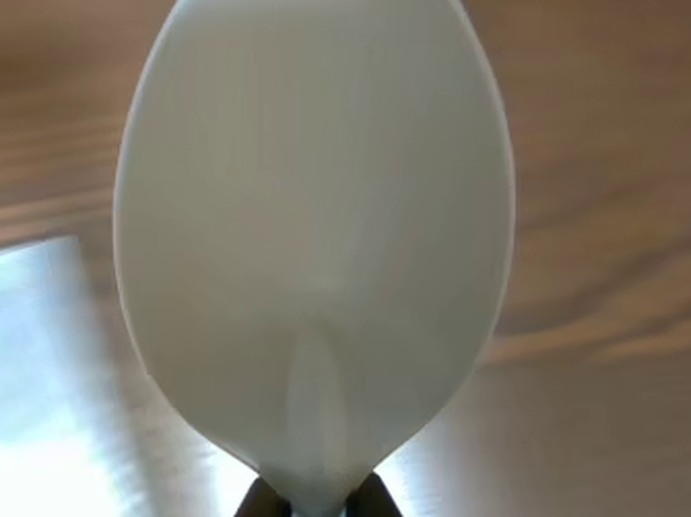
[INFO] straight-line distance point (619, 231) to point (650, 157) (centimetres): 3
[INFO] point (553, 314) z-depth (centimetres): 25
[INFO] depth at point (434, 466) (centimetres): 26
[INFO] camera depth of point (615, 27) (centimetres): 23
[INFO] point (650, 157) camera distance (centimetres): 23
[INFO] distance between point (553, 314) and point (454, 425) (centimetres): 6
